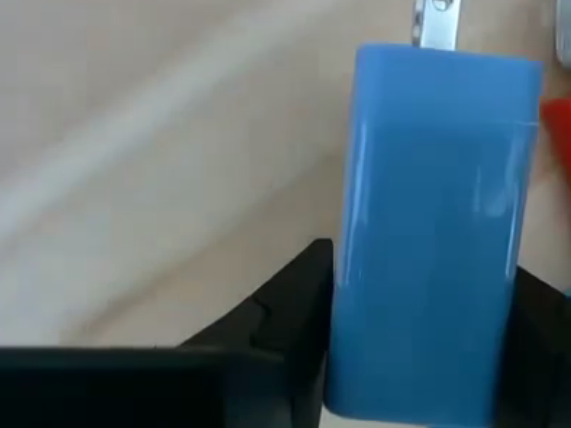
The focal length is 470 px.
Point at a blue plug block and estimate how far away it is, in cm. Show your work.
Pixel: (431, 224)
Edge pixels: (342, 229), (518, 248)
Size in pixels = sqrt((518 - 342)**2 + (248 - 229)**2) = 177 px
Real size ~ 2.6 cm
Distance = focal length * real size / size in pixels = 470 * 2.6 / 177 = 6.9 cm
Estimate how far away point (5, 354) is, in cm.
3.5
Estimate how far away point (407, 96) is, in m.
0.067
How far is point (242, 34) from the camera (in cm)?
13.6
